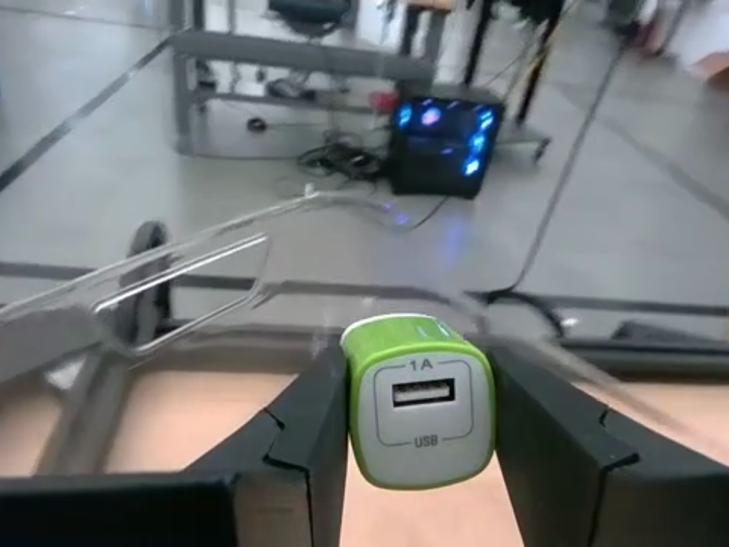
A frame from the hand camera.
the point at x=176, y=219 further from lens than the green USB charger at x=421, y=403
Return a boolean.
true

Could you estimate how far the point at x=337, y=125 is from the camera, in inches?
That's 105.0 inches.

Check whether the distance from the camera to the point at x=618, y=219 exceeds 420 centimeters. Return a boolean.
false

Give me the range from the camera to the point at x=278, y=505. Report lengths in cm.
Looks like 5.1 centimeters.

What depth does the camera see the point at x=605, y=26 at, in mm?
Depth: 6168 millimeters.

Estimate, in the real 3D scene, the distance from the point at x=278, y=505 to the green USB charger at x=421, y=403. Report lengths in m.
Close to 0.047 meters.

